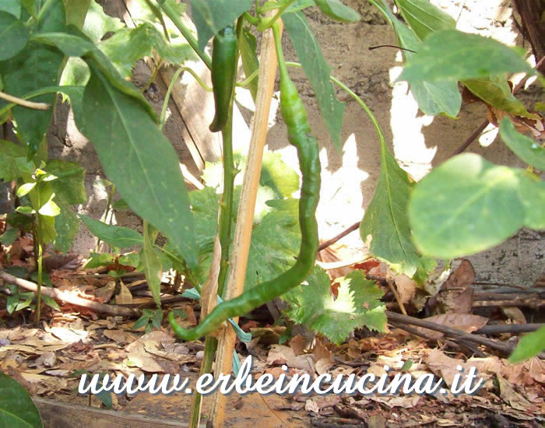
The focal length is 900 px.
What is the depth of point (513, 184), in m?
0.340
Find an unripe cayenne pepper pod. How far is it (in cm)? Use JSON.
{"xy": [223, 75], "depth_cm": 54.1}
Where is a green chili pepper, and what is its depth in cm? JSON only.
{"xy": [306, 215], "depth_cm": 48.6}
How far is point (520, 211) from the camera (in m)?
0.332
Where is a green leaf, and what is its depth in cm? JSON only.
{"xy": [138, 162], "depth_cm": 45.2}
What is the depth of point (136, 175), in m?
0.448
